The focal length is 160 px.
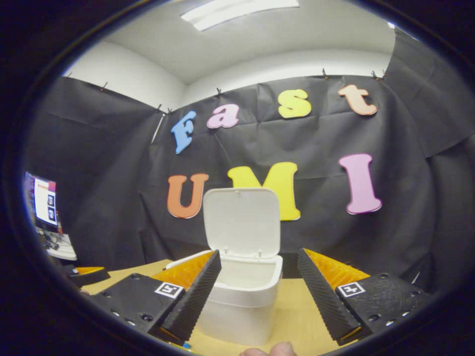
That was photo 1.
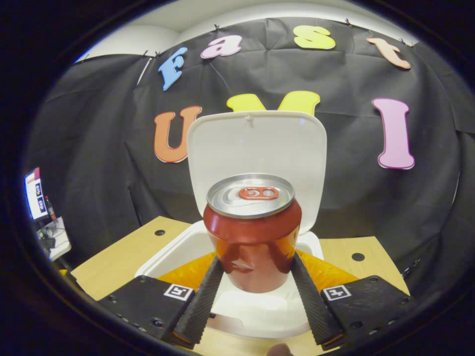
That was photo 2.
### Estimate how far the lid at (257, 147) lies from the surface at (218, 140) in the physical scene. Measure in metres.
0.056 metres

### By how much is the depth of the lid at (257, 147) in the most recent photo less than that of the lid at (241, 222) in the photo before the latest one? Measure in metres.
0.168 metres

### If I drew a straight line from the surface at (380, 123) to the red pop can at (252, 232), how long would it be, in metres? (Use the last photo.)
0.592 metres

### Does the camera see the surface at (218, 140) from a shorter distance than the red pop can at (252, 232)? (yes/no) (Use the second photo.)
no

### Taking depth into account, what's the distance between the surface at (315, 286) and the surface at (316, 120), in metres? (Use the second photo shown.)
0.192 metres

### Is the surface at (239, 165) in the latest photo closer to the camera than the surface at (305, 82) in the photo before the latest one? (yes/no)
yes

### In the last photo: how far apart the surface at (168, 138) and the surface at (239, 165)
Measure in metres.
0.669 metres

